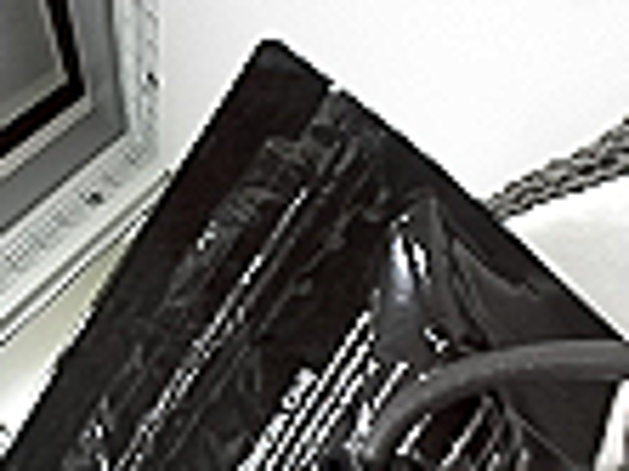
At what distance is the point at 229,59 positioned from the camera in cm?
99.1

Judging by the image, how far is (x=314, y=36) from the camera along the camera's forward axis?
809 mm

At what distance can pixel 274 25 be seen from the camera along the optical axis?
84.7 centimetres

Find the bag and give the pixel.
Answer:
(291, 280)

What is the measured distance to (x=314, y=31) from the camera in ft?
2.629
